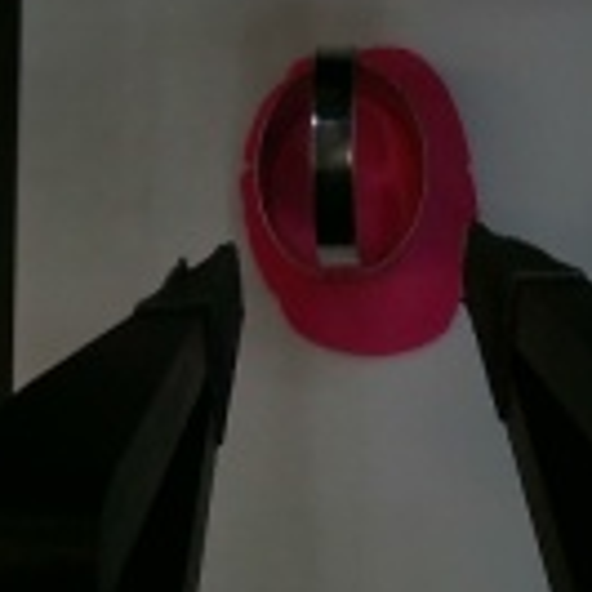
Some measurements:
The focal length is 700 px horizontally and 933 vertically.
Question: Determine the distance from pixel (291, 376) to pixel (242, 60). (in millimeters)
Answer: 91 millimetres

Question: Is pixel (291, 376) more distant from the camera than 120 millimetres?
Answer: Yes

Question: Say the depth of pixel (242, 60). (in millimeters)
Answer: 262 millimetres

